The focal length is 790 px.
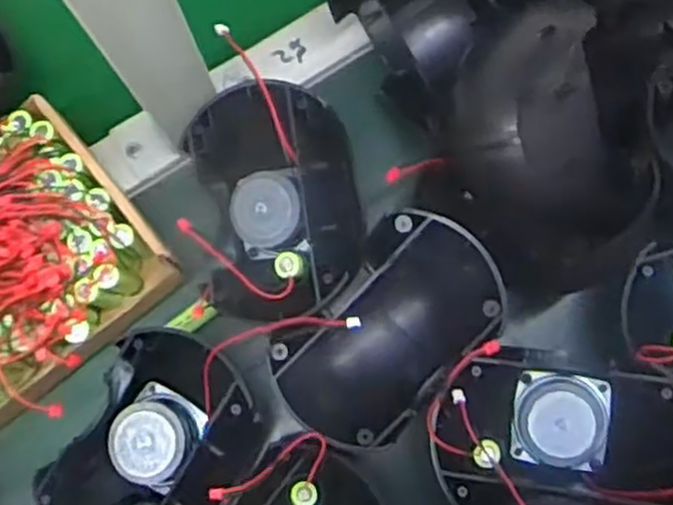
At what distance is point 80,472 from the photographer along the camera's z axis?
452mm

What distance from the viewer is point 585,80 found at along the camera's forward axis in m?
0.417

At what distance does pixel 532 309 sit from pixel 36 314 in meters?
0.291

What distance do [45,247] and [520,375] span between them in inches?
11.13

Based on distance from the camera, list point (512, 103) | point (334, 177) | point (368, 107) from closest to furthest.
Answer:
point (512, 103) → point (334, 177) → point (368, 107)

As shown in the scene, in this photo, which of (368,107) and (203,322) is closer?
(203,322)

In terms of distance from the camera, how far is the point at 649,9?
525 millimetres

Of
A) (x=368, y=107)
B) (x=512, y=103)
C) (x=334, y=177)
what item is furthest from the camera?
(x=368, y=107)

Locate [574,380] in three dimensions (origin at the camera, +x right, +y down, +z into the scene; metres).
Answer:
(0.135, 0.072, 0.444)

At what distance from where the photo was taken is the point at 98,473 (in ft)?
1.491

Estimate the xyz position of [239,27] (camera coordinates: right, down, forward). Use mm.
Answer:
(-76, -178, 622)

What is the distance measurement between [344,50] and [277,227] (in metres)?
0.142

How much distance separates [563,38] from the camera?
398mm

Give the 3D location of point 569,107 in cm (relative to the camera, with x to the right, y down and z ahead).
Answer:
(12.4, -7.7, 41.8)

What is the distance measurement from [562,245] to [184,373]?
0.741 feet

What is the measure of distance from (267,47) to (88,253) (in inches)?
7.26

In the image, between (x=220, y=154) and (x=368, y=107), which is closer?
(x=220, y=154)

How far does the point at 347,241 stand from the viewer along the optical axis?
0.451 m

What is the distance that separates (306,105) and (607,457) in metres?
0.262

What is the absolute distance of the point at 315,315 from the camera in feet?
1.391

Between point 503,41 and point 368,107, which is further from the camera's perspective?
point 368,107

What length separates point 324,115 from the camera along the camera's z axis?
1.431ft

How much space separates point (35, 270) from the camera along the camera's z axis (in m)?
0.430
